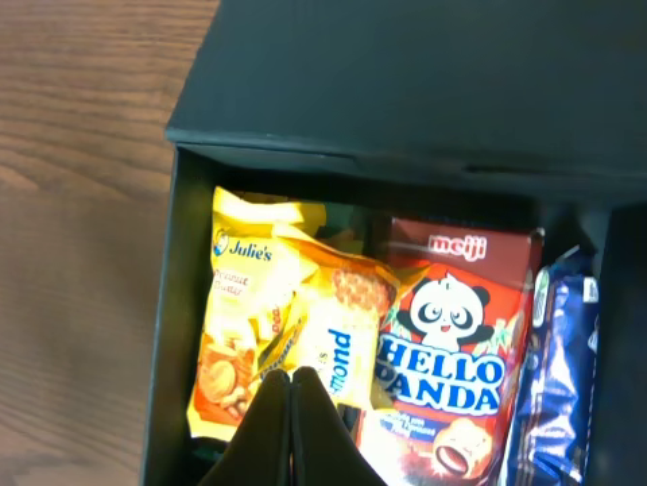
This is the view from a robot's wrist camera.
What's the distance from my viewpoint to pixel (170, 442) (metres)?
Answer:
0.205
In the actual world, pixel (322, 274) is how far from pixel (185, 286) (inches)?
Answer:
2.7
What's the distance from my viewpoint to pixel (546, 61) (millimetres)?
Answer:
173
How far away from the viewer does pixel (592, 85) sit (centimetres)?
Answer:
16.6
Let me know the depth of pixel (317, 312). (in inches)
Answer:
7.2
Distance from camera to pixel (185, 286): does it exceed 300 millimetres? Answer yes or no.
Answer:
No.
